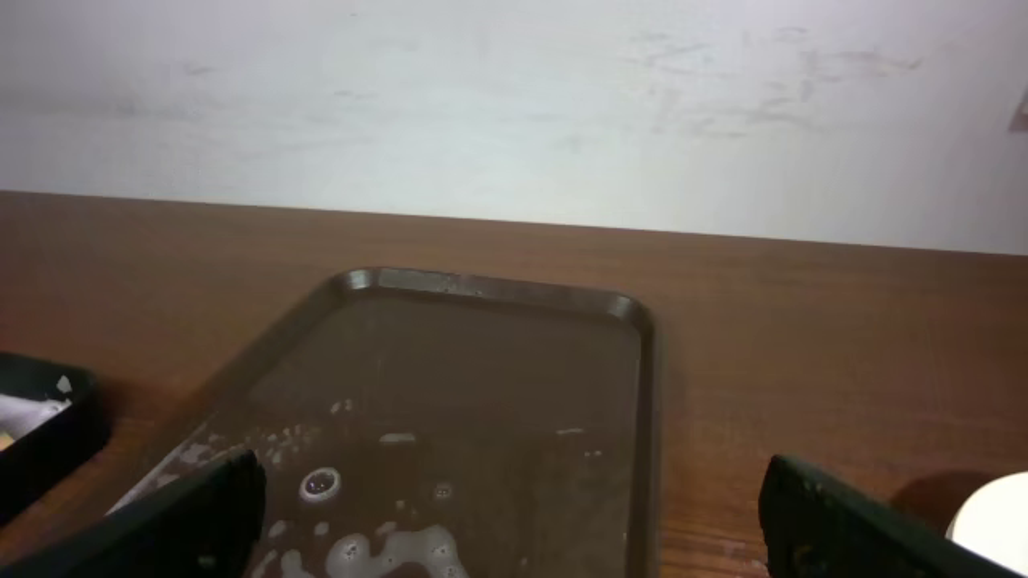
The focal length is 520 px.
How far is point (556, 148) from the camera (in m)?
0.59
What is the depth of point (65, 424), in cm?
30.1
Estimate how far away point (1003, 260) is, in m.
0.53
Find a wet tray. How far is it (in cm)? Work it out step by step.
Location: (437, 402)
Edge pixels: (180, 423), (654, 423)
Size in the image = 654 - 180 = 474 px
True size: about 31.0 cm
Depth = focal length * true size / size in the image = 520 * 31.0 / 474 = 34.0 cm
